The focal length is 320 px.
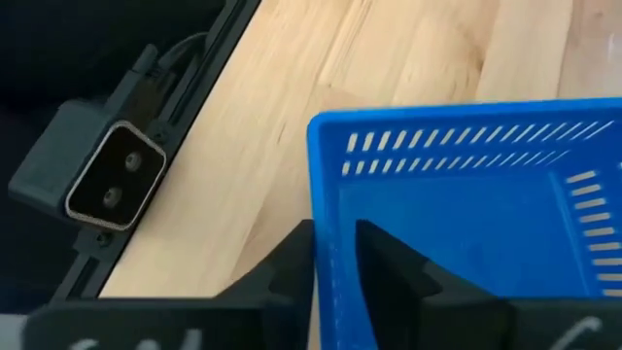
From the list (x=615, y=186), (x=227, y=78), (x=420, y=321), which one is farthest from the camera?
(x=227, y=78)

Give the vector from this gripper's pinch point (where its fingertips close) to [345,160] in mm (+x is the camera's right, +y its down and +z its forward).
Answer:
(6, -26, 33)

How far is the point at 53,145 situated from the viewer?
0.121 metres

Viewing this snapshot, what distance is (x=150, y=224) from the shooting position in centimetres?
16.6

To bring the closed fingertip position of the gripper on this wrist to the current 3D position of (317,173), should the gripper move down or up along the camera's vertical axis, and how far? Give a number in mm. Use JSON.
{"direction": "up", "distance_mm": 20}

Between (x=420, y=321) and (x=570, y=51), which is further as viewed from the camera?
(x=570, y=51)

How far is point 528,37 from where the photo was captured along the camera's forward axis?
205mm

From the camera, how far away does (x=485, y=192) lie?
0.164 m

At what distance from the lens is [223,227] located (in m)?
0.166

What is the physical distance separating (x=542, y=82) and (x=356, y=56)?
0.117 meters

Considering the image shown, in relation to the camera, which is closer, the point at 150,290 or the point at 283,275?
the point at 283,275

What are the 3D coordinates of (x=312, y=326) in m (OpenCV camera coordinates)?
(0.002, 0.071, 0.149)

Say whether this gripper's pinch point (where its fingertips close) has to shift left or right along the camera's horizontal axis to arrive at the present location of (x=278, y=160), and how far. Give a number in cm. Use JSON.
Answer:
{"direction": "left", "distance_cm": 2.7}

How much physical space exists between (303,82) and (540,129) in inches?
4.88

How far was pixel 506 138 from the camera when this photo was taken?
0.425ft

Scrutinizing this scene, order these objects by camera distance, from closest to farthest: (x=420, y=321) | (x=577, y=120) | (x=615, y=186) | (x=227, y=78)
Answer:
(x=420, y=321) → (x=577, y=120) → (x=615, y=186) → (x=227, y=78)

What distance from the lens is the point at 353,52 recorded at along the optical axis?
7.87 inches

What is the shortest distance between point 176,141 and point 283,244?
0.397 feet

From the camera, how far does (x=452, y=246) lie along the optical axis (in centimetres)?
15.8

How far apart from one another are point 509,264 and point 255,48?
7.46 inches

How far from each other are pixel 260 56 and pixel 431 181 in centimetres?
12.7

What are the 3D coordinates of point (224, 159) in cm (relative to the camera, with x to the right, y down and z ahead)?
(-4.7, -1.0, 17.7)

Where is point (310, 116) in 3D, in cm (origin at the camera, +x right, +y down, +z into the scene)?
(0.1, -3.6, 18.6)

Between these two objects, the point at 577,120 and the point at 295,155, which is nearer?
the point at 577,120

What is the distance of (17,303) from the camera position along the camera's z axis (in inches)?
6.02

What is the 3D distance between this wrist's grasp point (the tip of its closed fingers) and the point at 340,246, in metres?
0.047

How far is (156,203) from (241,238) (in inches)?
1.98
